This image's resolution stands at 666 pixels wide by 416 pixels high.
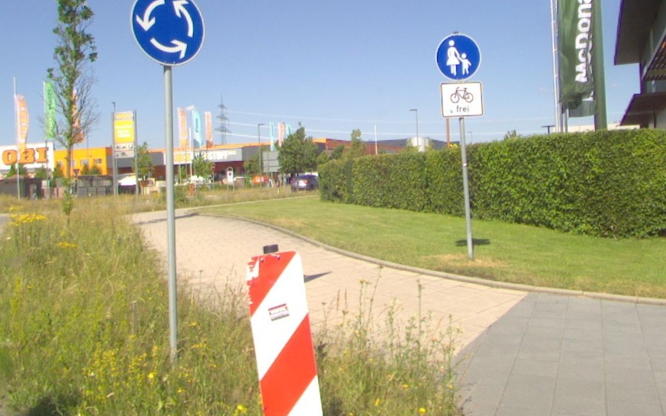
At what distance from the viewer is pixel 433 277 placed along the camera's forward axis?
303 inches

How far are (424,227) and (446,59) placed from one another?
5540mm

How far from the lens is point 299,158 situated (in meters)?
45.2

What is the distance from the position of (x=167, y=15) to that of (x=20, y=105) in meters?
48.9

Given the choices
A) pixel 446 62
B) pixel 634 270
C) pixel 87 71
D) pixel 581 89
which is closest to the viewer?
pixel 634 270

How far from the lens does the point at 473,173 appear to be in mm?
13938

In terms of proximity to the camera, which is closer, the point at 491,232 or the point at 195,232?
the point at 491,232

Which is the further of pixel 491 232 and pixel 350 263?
pixel 491 232

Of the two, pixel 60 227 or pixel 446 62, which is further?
pixel 60 227

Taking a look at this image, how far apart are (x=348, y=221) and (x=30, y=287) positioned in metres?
8.11

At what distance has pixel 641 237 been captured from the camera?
9.87 m

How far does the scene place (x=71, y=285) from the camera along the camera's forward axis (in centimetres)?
783

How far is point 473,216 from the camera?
46.4 ft

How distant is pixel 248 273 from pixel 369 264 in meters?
1.66

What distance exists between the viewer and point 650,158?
31.7 ft

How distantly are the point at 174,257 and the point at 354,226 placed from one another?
14.3ft

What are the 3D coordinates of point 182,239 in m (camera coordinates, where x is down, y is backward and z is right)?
(0.61, -12.90, -3.08)

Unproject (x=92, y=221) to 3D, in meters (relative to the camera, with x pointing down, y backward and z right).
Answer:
(0.29, -14.72, -5.64)

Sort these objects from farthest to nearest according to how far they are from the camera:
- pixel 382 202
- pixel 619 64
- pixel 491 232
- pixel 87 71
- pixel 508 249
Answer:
pixel 619 64 > pixel 382 202 > pixel 87 71 > pixel 491 232 > pixel 508 249

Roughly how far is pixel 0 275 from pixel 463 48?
22.3 ft

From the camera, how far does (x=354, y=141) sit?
5682 cm

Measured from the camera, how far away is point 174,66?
474cm

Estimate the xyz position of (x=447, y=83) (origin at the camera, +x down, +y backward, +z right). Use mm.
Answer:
(-1559, -8082, 1479)
